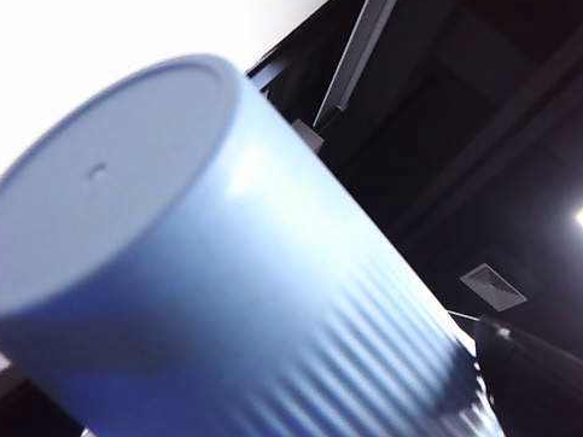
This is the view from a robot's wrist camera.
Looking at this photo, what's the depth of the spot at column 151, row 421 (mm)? 88
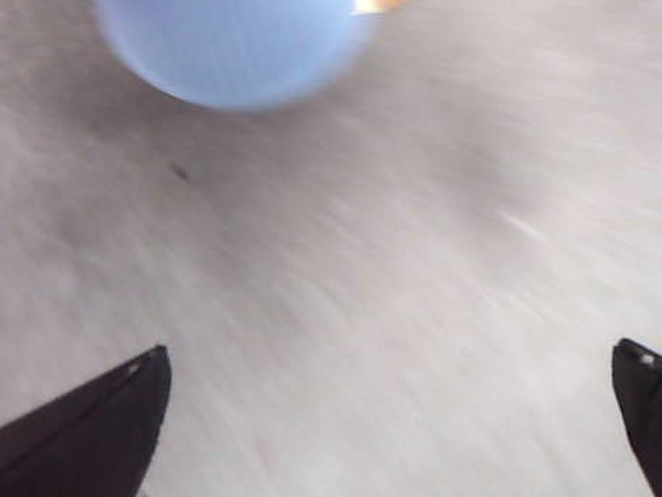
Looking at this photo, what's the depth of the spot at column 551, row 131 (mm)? 261
